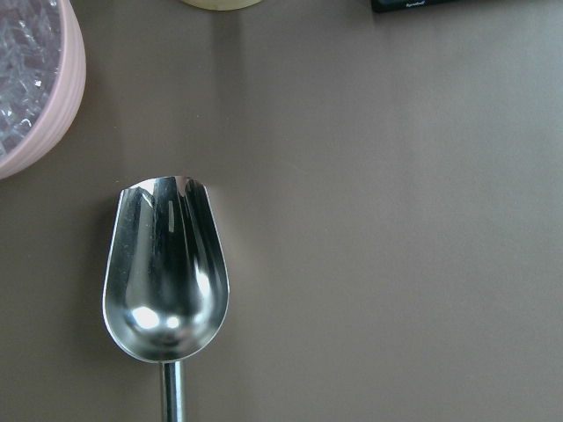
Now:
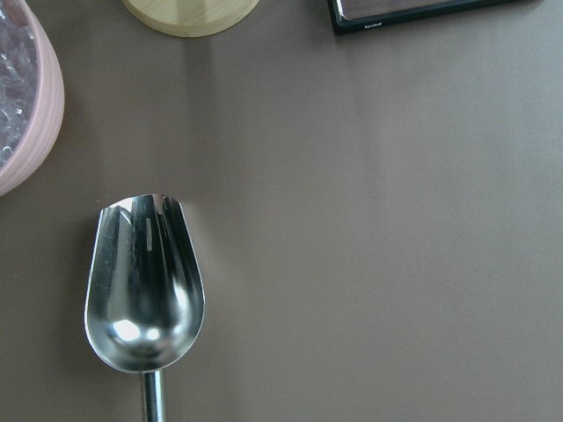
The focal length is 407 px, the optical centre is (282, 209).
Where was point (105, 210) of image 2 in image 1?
[125, 191]
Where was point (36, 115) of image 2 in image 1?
[59, 87]
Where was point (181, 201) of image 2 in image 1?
[206, 184]
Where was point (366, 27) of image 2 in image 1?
[407, 6]
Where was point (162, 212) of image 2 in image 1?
[185, 194]
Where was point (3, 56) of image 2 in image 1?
[22, 23]
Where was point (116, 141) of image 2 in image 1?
[138, 119]
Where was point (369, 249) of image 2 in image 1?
[400, 242]
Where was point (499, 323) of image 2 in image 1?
[533, 325]
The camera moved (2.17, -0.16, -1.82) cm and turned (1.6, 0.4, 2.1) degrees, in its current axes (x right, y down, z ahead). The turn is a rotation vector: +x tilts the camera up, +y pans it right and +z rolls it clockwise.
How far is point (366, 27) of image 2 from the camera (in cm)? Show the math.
In image 1: (407, 6)
Lens distortion: small
With the camera's turn undone = (407, 6) rotated by (-1.6, -0.4, -2.1) degrees = (395, 16)
Parallax in x = 395 - 366 = 29 px
Pixels from centre = 395 - 282 = 113 px
Depth = (focal length * move right - pixels from centre * move ahead) / parallax = (407 * 2.17 - 113 * (-1.82)) / 29 = (883.19 - (-205.66)) / 29 = 1088.85 / 29 = 37.5 cm
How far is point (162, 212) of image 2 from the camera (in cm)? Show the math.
In image 1: (185, 194)
Lens distortion: small
With the camera's turn undone = (185, 194) rotated by (-1.6, -0.4, -2.1) degrees = (182, 209)
Parallax in x = 182 - 162 = 20 px
Pixels from centre = 182 - 282 = -100 px
Depth = (focal length * move right - pixels from centre * move ahead) / parallax = (407 * 2.17 - (-100) * (-1.82)) / 20 = (883.19 - 182) / 20 = 701.19 / 20 = 35.1 cm
